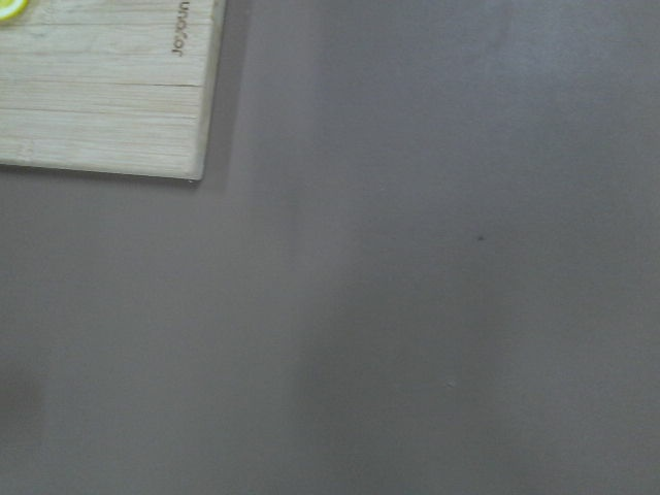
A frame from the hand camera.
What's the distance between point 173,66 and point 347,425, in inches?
about 11.0 in
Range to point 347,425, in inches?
about 12.6 in
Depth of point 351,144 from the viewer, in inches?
about 12.9 in
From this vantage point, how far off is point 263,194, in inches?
about 13.4 in
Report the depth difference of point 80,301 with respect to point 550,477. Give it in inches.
about 3.3 in
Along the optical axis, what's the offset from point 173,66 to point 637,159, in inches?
about -2.2 in
